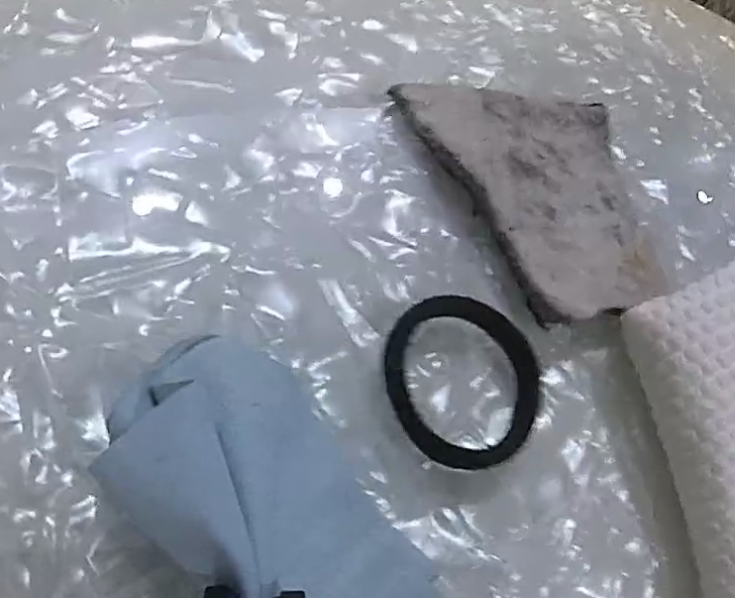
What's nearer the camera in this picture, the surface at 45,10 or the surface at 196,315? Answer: The surface at 196,315.
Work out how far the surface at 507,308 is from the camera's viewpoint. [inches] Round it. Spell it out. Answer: Seven inches.
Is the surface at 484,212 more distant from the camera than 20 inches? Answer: No.
